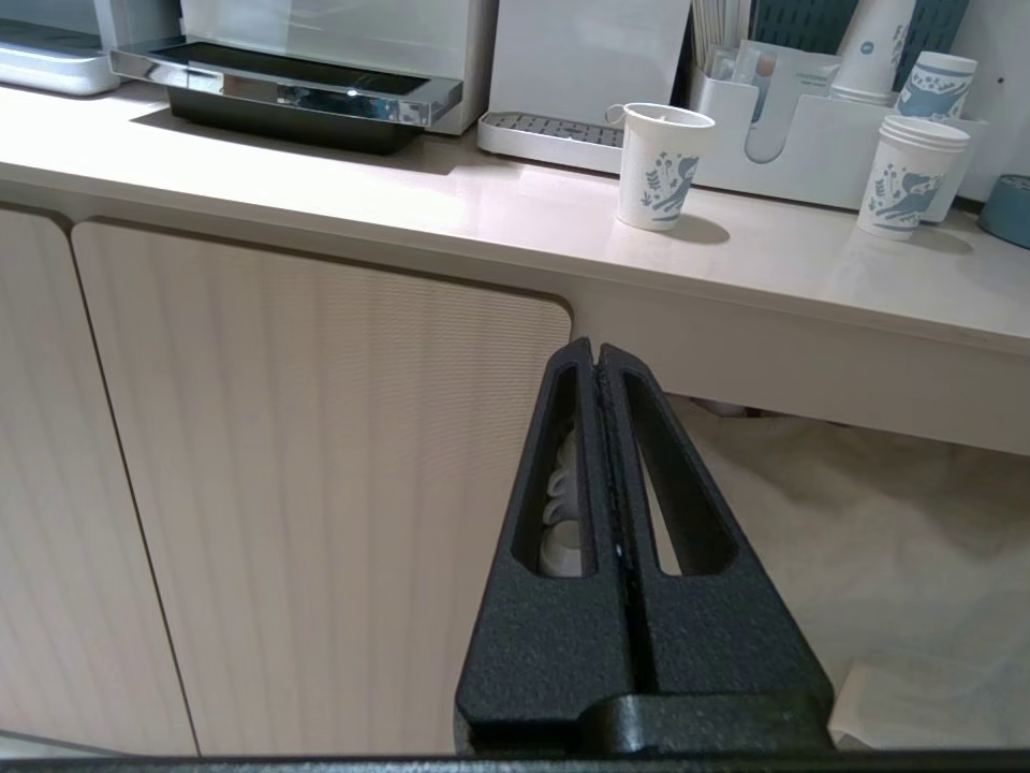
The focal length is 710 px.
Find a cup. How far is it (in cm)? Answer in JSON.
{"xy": [923, 143], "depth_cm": 62.1}
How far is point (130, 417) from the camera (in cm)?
65.4
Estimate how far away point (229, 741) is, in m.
0.952
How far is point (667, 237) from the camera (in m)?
0.588
